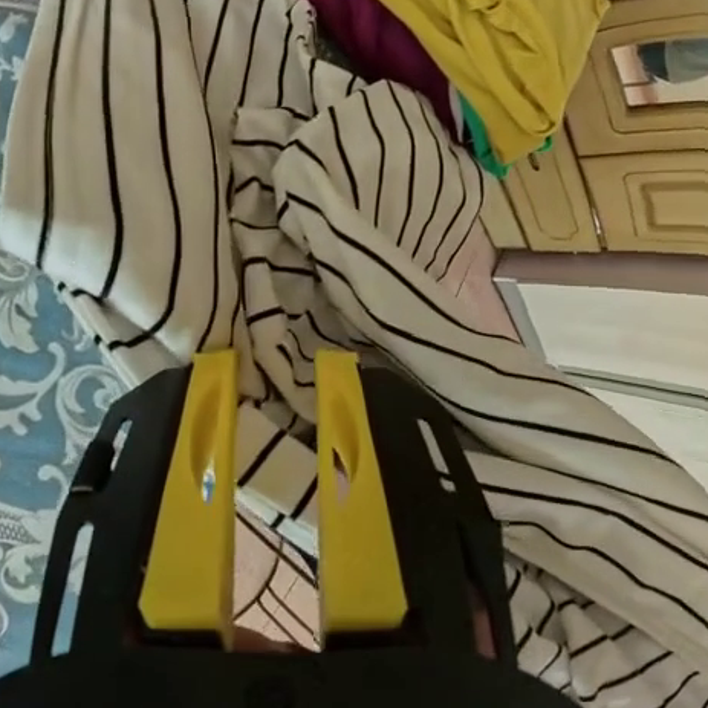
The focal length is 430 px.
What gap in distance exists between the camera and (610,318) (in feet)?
4.734

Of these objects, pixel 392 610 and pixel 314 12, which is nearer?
pixel 392 610

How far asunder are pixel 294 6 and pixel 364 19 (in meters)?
0.046

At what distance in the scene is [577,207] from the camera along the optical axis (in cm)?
125.8

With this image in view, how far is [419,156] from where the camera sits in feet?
0.798

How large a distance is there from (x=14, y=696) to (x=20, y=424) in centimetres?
17.4

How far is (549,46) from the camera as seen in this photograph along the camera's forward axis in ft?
0.705

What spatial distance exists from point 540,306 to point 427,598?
1743 mm

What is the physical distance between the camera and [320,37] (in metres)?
0.248

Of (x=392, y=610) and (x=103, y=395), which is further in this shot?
(x=103, y=395)

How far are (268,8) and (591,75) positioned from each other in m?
1.015

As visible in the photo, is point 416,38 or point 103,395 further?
point 416,38

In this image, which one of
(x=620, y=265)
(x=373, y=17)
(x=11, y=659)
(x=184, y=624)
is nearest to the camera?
(x=184, y=624)

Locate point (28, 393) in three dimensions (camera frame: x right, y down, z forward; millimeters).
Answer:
(-155, 18, 166)

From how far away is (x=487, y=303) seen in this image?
1.686 metres

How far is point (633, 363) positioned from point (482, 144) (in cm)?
166.1

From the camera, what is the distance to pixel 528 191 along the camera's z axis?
131.7 centimetres

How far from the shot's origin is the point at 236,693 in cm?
4.4

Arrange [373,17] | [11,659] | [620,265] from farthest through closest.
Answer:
[620,265]
[373,17]
[11,659]

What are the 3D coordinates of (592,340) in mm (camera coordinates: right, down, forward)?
(965, -62, 1617)

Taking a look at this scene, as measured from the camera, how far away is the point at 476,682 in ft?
0.161

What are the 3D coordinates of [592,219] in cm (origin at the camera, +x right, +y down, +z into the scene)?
(78.2, -43.0, 126.5)

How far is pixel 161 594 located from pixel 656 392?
204.3 cm
